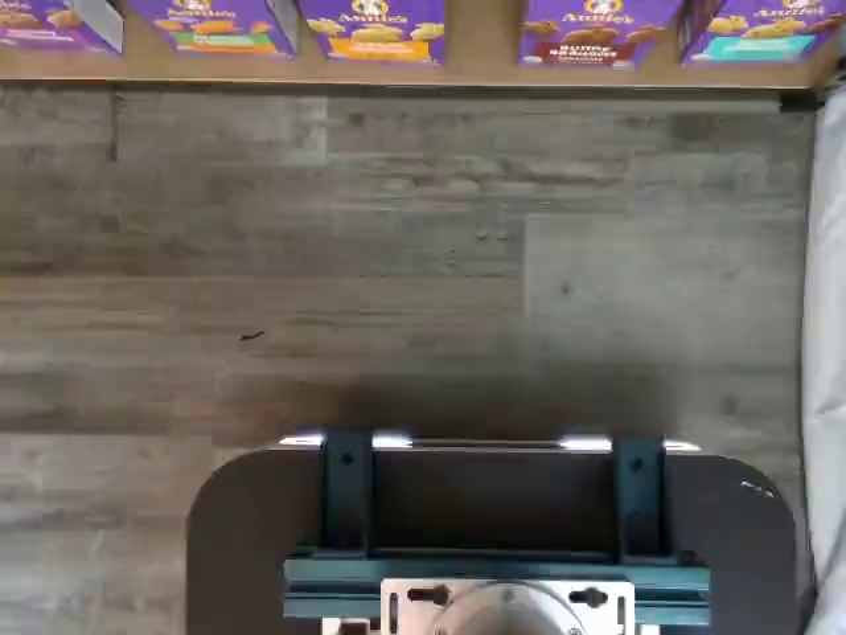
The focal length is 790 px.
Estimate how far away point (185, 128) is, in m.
1.004
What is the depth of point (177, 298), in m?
1.005
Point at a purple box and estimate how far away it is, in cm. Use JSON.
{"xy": [353, 29], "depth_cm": 81.3}
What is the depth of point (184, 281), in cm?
100.5
